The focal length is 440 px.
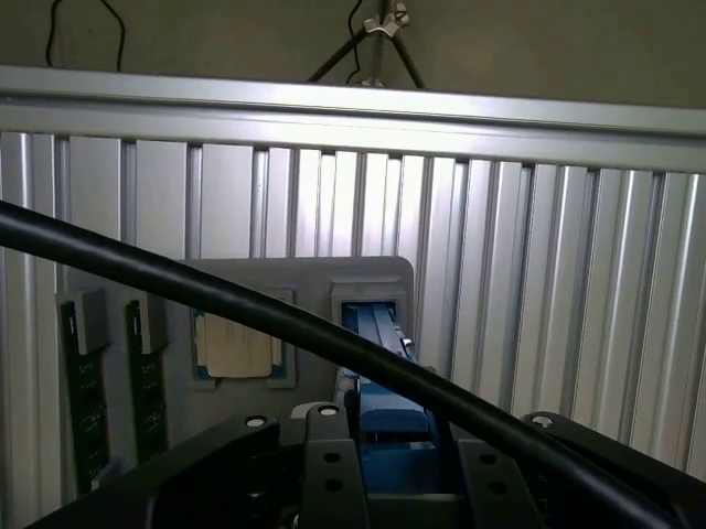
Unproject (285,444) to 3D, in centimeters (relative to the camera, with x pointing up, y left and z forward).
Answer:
(-4.2, 1.6, 10.2)

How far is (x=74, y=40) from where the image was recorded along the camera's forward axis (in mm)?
1065

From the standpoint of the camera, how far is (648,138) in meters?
0.260

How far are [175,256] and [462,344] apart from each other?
18.3 cm

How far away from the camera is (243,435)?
0.096 meters

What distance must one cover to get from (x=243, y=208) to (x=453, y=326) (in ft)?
0.481

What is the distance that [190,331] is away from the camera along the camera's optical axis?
25.0 centimetres

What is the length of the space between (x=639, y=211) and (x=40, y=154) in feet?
1.189

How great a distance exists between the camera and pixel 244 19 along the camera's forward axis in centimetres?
107.7

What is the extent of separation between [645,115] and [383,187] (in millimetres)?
163

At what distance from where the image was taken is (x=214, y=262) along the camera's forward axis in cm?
25.5

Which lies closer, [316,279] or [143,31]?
[316,279]

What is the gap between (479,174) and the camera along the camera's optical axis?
260 millimetres

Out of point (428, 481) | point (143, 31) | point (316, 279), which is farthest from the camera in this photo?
point (143, 31)

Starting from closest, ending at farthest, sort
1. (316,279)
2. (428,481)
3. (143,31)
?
(428,481), (316,279), (143,31)

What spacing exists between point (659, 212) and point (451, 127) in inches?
5.46

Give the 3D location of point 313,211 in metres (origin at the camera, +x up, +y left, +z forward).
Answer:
(0.035, 0.023, 0.260)

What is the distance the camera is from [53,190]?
256mm

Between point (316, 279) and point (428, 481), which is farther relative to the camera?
point (316, 279)

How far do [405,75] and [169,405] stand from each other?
2.762 ft

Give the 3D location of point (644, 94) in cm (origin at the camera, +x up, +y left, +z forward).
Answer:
(45.2, -75.4, 110.7)

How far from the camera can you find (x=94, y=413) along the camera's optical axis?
25.1cm

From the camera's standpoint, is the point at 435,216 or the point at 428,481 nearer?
the point at 428,481
